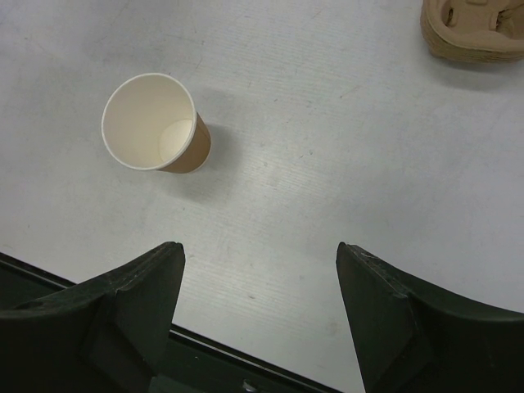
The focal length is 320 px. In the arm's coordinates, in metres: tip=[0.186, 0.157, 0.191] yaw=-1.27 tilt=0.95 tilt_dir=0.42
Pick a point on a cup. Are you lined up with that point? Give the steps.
Cup: pixel (153, 128)
Going straight down, the gripper lands at: (285, 226)
Offset right in the picture ≈ -0.145 m
Offset up in the picture ≈ 0.106 m
Picture right, in the arm's axes = (cos(yaw), sin(yaw)) = (cos(-1.27), sin(-1.27)) = (0.296, -0.955)
Picture up, in the arm's axes = (-sin(yaw), cos(yaw)) = (0.955, 0.296)
Move = offset right * picture right + offset up * picture up = -0.145 * (0.296, -0.955) + 0.106 * (0.955, 0.296) = (0.058, 0.170) m
Target = tip + move = (0.186, 0.157) + (0.058, 0.170) = (0.244, 0.327) m
Distance to move = sqrt(0.058^2 + 0.170^2) = 0.180 m
Lined up (within 0.02 m)? 0.180 >= 0.02, so no
